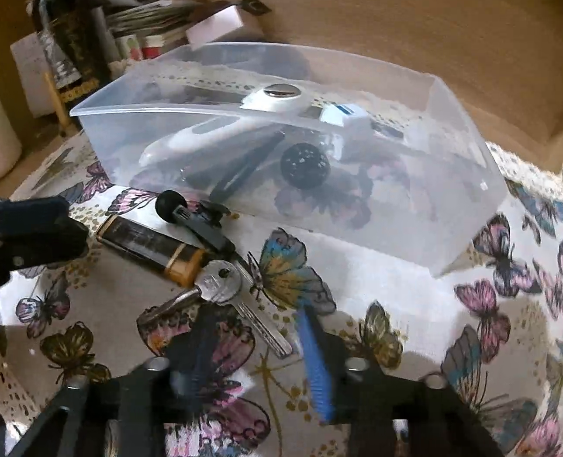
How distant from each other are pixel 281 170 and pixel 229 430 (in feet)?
0.41

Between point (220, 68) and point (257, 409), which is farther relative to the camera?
point (220, 68)

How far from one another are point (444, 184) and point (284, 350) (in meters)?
0.11

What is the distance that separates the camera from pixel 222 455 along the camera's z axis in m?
0.08

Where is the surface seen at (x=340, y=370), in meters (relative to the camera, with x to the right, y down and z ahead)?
(0.018, 0.041, 0.070)

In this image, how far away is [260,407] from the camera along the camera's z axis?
3.94 inches

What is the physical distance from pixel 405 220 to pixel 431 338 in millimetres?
66

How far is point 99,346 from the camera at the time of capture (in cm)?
10.9

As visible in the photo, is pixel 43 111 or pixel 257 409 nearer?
pixel 257 409

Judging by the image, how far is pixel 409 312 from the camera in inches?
5.24

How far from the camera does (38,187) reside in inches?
7.37

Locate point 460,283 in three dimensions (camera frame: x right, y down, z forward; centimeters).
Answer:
(11.7, 3.3, 14.5)

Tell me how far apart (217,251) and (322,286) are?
0.06 metres

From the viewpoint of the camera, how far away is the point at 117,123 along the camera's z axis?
0.13 m

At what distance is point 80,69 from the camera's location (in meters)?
0.21

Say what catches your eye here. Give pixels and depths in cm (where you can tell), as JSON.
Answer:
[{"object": "black ball", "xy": [304, 164], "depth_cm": 12.4}, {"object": "silver keys", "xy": [227, 290], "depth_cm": 13.5}, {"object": "brown-gold lighter", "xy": [157, 248], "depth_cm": 14.1}, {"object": "clear plastic bin", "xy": [457, 202]}, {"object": "black ball-head mount", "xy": [191, 220], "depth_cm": 15.0}]

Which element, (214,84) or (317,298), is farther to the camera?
(214,84)

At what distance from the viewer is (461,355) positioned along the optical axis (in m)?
0.12
